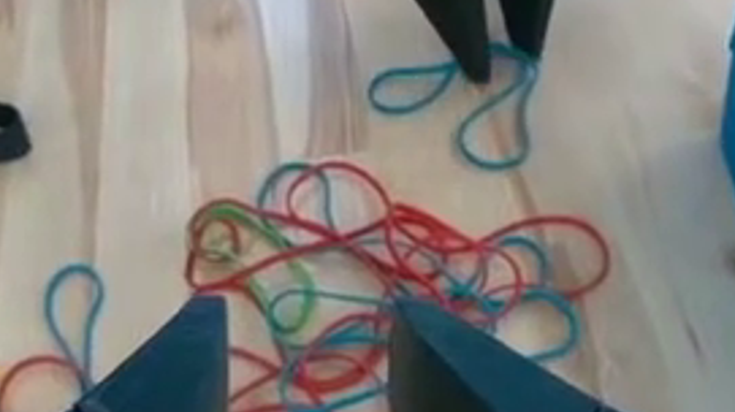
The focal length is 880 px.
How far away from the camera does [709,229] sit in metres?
0.377

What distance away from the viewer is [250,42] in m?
0.458

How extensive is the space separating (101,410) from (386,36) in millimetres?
396

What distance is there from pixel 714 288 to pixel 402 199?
0.414ft

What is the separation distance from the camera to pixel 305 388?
0.339 metres

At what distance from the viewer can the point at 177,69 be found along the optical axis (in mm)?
448

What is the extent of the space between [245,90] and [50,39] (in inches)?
4.89

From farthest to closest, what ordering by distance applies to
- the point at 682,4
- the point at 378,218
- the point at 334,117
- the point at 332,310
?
the point at 682,4
the point at 334,117
the point at 378,218
the point at 332,310

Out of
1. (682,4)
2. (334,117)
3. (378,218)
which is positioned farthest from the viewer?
(682,4)

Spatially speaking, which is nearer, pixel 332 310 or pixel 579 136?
pixel 332 310

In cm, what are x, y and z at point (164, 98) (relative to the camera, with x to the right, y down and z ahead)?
(-10.4, -5.4, 43.7)

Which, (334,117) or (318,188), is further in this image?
(334,117)

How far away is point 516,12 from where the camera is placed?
0.430 m

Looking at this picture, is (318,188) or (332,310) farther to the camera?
(318,188)

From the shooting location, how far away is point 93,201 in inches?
15.69

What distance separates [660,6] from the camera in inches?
17.96

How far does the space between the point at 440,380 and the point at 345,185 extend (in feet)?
1.014

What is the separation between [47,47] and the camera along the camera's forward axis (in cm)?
46.5

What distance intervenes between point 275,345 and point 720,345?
6.49 inches

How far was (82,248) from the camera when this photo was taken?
0.383 meters

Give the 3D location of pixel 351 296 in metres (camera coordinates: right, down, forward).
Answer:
(-0.008, 0.037, 0.362)

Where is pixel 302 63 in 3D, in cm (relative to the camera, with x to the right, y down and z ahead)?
(-3.4, -7.2, 44.6)

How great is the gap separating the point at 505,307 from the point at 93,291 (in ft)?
0.560
